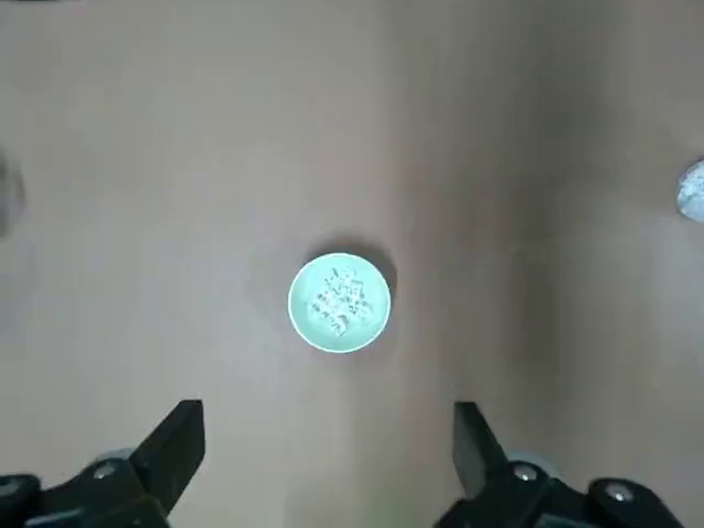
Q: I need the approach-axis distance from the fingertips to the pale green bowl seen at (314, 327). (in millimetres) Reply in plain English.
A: Counting only the direction the gripper points, the pale green bowl is ahead of the jaw tips by 430 millimeters.
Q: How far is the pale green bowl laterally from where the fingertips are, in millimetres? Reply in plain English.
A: In the left-right direction, the pale green bowl is displaced from the claw by 54 millimeters to the left.
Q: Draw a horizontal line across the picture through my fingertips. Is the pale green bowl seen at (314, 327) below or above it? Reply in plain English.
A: The pale green bowl seen at (314, 327) appears above the fingertips in the picture.
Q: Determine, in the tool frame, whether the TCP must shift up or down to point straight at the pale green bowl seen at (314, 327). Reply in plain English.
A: In the gripper's frame, the vertical direction toward the pale green bowl seen at (314, 327) is down.
